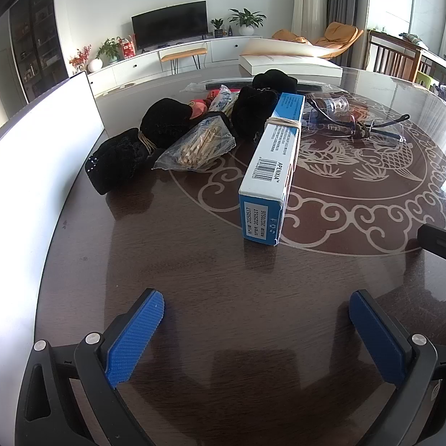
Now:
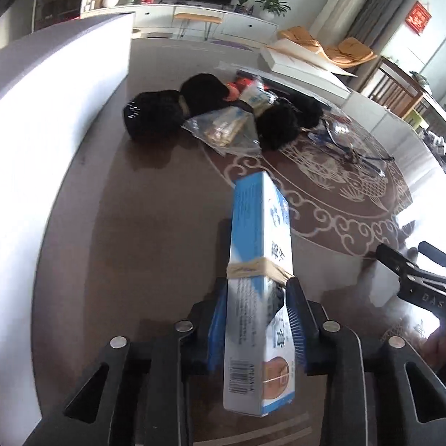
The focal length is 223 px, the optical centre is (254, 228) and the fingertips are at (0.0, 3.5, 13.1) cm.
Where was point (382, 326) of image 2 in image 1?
out of view
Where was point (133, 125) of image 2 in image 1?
[98, 177]
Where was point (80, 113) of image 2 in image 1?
[55, 179]
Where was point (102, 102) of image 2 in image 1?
[81, 162]
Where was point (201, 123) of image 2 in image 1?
[172, 150]
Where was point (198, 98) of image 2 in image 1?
[160, 127]
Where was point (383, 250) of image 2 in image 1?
[426, 235]
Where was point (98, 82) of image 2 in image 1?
[69, 145]
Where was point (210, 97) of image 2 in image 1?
[173, 122]
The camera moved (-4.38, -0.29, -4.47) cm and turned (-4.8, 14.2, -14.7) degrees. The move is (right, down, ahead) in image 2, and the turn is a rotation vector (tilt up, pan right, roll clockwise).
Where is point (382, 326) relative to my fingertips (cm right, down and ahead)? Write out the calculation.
Same point in image 1: out of view, so can't triangulate
Depth ≈ 17.1 cm
Right of the camera ≈ 12.1 cm
Down from the camera ≈ 9.3 cm
Offset = (right, down, depth) - fingertips = (12.1, 9.3, 17.1) - (0.0, 3.5, 13.1) = (12.1, 5.8, 4.0) cm
Would the fingertips close on that exact spot? no
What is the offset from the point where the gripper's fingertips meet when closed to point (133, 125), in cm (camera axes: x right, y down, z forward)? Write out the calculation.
Same point in image 1: (98, 177)
Lens distortion: too large to triangulate
Depth ≈ 14.9 cm
Right of the camera ≈ -9.9 cm
Down from the camera ≈ -8.4 cm
Offset = (right, down, depth) - fingertips = (-9.9, -8.4, 14.9) - (0.0, 3.5, 13.1) = (-9.9, -11.9, 1.8) cm
Would the fingertips close on that exact spot? no
